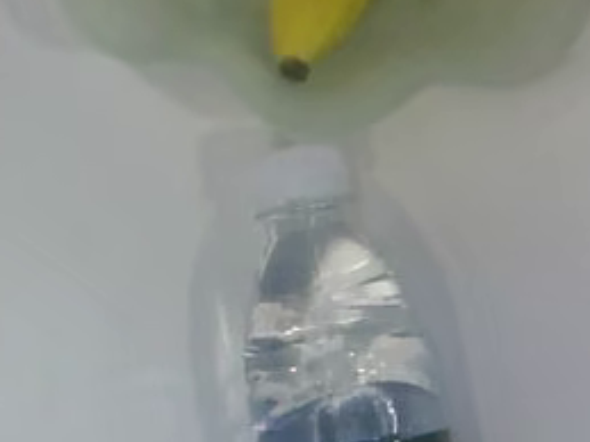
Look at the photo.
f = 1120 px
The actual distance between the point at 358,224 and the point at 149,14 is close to 10.3 cm.
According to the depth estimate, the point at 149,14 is 39.5 cm from the camera.
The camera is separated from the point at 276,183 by 34.9 cm.
